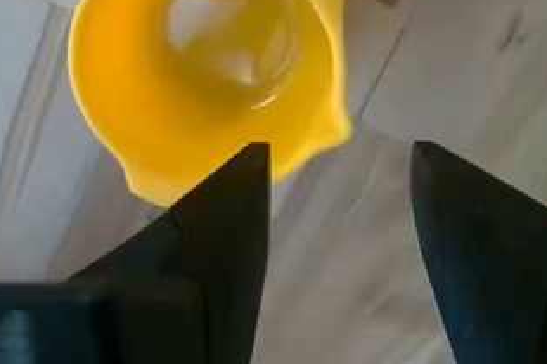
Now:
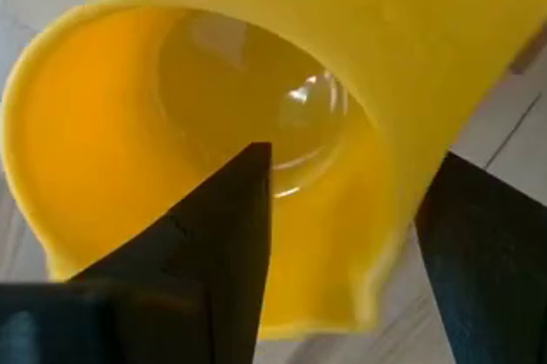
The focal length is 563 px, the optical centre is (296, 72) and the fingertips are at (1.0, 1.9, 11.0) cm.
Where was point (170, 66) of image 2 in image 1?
[174, 12]
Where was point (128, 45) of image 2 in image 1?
out of view
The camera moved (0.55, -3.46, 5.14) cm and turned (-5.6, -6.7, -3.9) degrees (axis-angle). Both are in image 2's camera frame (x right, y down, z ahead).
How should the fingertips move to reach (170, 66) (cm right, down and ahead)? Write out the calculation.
Match in image 1: (174, 12)
Lens distortion: small
Without the rotation = (174, 12) rotated by (5.6, 6.7, 3.9) degrees = (246, -49)
Shift in y = -49 - 66 = -115 px
Pixels from centre = -49 - 72 = -121 px
Depth = (focal length * move down - pixels from centre * move ahead) / shift = (563 * (-3.46) - (-121) * 5.14) / (-115) = (-1947.98 - (-621.94)) / (-115) = -1326.04 / (-115) = 11.5 cm
Right of the camera = (x - centre x) * depth / focal length = (170 - 296) * 11.5 / 563 = -2.6 cm
Down from the camera = (y - centre y) * depth / focal length = (66 - 72) * 11.5 / 563 = -0.1 cm
Offset = (right, down, depth) - fingertips = (-2.6, -0.1, 11.5) - (1.0, 1.9, 11.0) = (-3.6, -2.0, 0.5) cm
Would the fingertips close on that exact spot? maybe
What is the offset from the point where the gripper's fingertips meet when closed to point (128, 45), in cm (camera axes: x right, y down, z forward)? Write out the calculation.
Match in image 1: out of view, so can't triangulate
Estimated depth ≈ 11.3 cm
Right of the camera = (x - centre x) * depth / focal length = (128 - 296) * 11.3 / 563 = -3.4 cm
Down from the camera = (y - centre y) * depth / focal length = (45 - 72) * 11.3 / 563 = -0.5 cm
Offset = (right, down, depth) - fingertips = (-3.4, -0.5, 11.3) - (1.0, 1.9, 11.0) = (-4.4, -2.4, 0.3) cm
Would the fingertips close on that exact spot? no
